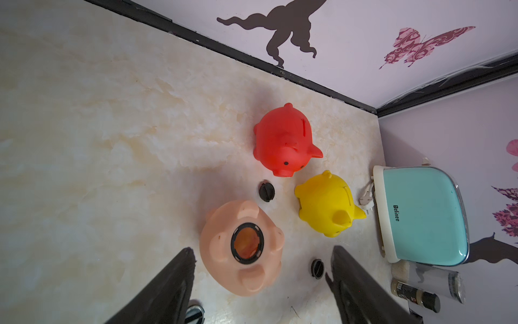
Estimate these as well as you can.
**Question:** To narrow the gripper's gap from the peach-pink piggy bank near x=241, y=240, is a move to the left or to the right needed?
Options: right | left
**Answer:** left

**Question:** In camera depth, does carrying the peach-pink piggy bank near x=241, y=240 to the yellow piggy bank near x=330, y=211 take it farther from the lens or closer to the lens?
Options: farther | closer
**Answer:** farther

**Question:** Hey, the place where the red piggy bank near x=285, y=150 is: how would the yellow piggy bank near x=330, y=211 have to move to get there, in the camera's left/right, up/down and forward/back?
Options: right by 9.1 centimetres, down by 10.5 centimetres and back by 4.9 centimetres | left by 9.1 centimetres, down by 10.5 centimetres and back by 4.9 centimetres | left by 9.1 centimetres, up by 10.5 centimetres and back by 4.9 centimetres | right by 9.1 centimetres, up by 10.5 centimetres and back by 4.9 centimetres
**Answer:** left by 9.1 centimetres, up by 10.5 centimetres and back by 4.9 centimetres

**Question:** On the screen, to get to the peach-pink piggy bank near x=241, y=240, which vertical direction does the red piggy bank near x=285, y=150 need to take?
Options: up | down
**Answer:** down

